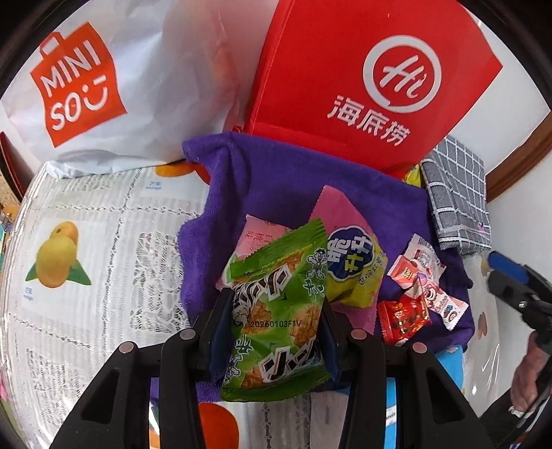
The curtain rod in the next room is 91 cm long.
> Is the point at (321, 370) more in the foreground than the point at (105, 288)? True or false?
true
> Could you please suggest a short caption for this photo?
Gripper holding a green snack packet
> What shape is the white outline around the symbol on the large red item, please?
The white outline is a circle.
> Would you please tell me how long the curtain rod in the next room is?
The curtain rod in the next room is 91 cm long.
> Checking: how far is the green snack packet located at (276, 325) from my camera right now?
roughly 80 millimetres
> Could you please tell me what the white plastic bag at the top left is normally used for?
It is normally used for carrying shopping or other items.
